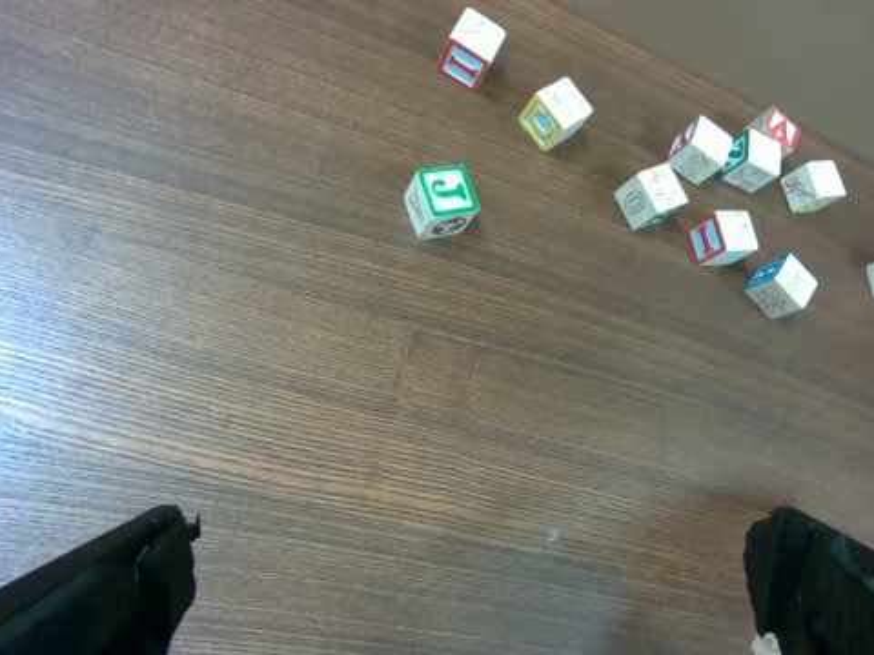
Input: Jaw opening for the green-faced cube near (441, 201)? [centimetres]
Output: That'd be about 4.0 cm.
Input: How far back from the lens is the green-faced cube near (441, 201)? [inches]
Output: 12.7 in.
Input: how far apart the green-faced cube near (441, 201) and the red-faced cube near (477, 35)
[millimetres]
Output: Straight line: 122 mm.
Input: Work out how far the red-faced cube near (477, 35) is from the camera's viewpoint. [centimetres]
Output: About 36.5 cm.
